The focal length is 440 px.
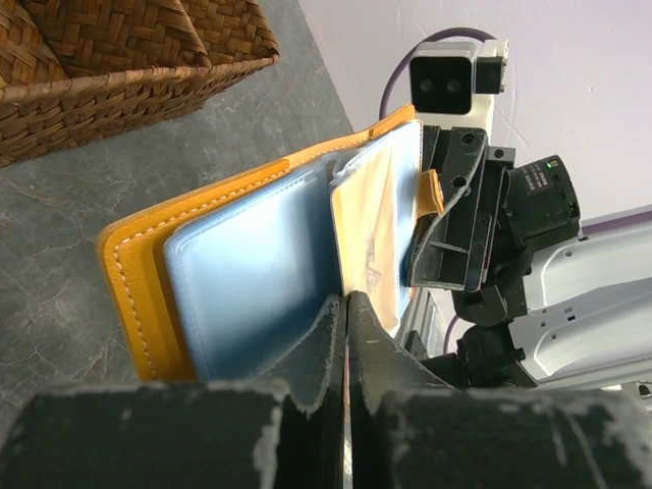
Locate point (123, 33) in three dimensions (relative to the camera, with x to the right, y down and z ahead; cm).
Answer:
(-10.0, -10.5, 22.5)

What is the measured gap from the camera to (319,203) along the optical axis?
0.134 metres

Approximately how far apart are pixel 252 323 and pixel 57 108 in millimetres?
108

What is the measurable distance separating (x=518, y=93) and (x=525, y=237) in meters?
0.432

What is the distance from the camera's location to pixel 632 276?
1.251ft

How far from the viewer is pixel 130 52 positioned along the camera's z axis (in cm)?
22.8

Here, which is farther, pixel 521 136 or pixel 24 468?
pixel 521 136

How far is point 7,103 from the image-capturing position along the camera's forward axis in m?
0.122

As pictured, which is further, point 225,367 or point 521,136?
point 521,136

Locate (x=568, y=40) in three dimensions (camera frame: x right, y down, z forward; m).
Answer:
(0.368, -0.310, 0.641)

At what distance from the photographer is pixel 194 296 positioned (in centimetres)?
9.3

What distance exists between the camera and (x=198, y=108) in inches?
13.14

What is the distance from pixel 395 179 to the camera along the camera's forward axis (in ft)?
0.577

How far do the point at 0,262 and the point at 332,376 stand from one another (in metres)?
0.165

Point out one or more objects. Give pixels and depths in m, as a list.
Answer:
- woven tray (67, 92): 0.140 m
- card holder (240, 275): 0.106 m
- beige credit card (368, 234): 0.155 m

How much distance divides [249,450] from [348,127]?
713 mm

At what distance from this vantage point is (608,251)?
368 millimetres

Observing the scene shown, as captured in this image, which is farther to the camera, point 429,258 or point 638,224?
point 638,224
